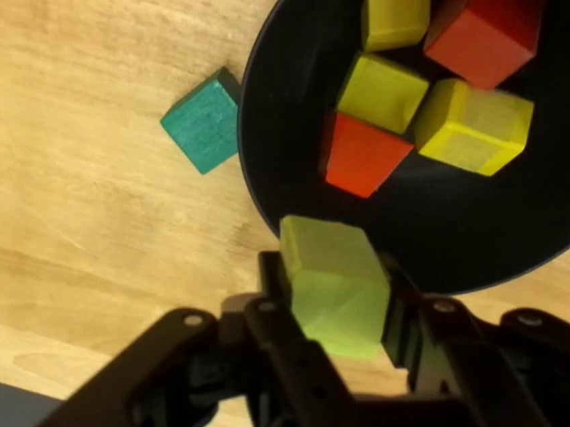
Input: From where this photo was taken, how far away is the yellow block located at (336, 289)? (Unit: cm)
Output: 14.3 centimeters
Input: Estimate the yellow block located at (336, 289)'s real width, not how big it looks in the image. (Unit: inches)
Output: 1.1 inches
